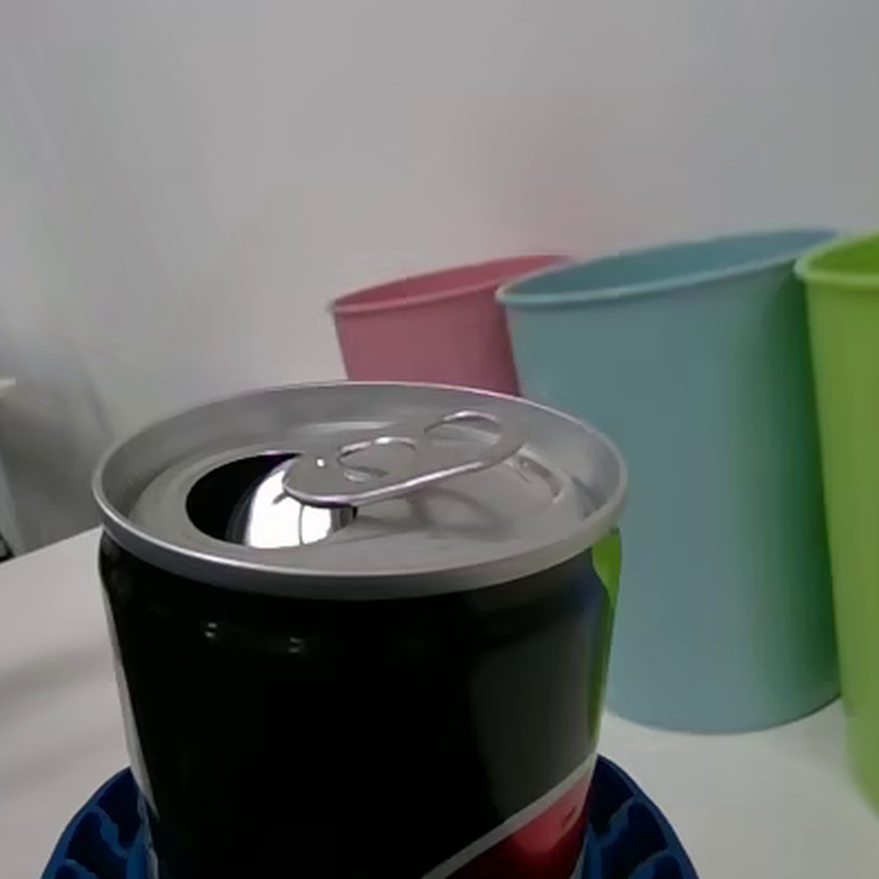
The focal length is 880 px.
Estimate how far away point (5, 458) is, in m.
2.686
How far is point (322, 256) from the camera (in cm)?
85.2
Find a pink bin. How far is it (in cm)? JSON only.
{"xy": [425, 322], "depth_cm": 50.3}
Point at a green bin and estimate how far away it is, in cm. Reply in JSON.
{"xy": [864, 513], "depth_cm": 31.1}
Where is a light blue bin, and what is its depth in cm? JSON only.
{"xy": [693, 471], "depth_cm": 38.2}
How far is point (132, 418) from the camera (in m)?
1.526
